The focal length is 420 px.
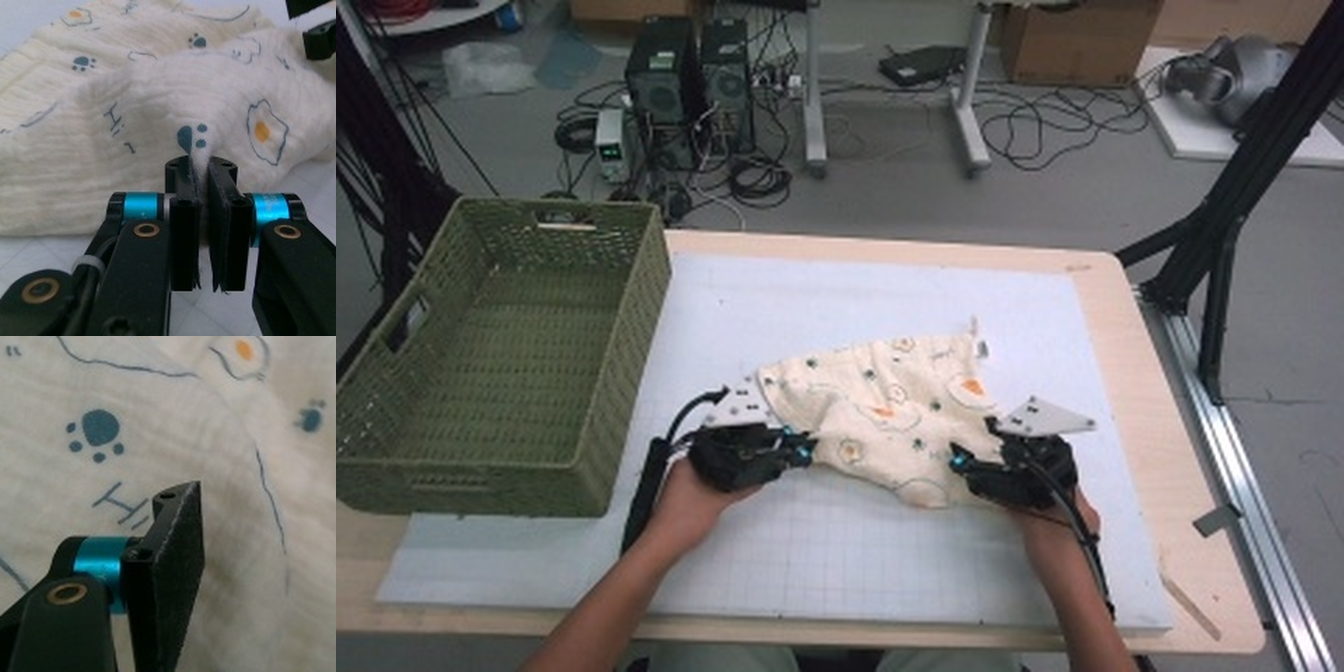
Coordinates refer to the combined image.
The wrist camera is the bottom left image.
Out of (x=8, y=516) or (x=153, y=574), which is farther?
(x=8, y=516)

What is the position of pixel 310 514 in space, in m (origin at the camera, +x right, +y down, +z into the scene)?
(0.050, 0.004, 0.143)

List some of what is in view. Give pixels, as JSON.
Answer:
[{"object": "flat cloth", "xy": [238, 402]}]

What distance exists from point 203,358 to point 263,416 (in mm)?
46

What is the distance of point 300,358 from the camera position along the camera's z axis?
18.2cm

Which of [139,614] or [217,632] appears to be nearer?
[139,614]

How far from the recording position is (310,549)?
136 millimetres

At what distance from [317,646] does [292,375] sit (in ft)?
0.386

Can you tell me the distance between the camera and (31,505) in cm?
13.6

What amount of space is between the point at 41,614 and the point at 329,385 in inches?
5.82

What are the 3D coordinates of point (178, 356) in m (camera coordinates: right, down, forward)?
(0.006, -0.069, 0.198)

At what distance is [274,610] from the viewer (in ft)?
0.379

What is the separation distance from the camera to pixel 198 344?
0.203 m

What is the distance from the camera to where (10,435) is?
15.3 cm

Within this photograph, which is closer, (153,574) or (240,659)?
(153,574)

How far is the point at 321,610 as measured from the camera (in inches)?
4.89

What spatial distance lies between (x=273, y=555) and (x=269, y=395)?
0.292ft

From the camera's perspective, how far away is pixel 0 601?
114 millimetres
